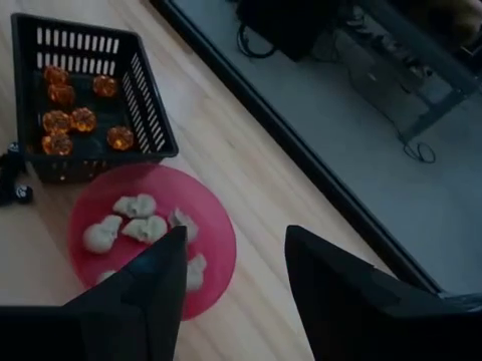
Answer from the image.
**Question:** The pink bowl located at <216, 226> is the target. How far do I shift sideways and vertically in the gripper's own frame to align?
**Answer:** It's 0.001 meters to the left and 0.068 meters down in the gripper's frame.

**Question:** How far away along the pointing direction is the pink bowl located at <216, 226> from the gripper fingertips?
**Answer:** Still 0.137 meters.

